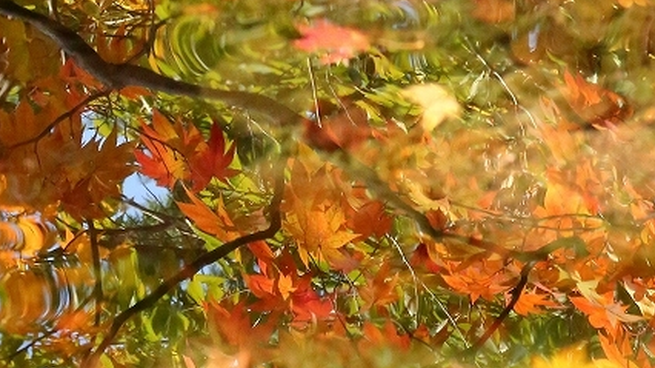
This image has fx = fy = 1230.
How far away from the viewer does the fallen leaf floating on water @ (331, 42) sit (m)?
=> ~0.840 metres
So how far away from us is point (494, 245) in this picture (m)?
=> ~0.830 metres
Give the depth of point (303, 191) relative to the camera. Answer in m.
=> ~0.832 metres
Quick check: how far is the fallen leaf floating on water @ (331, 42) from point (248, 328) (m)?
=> ~0.201 metres
